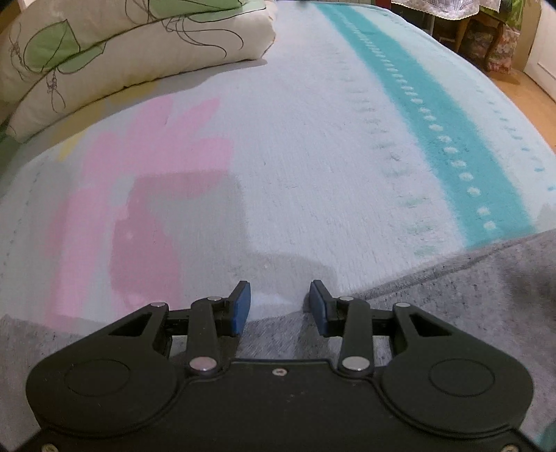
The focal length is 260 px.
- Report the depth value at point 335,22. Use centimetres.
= 51.0
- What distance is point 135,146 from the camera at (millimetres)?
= 299
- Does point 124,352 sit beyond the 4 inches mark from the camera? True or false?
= false
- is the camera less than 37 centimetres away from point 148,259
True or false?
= true
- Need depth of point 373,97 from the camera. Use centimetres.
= 30.9
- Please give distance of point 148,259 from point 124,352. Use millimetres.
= 169
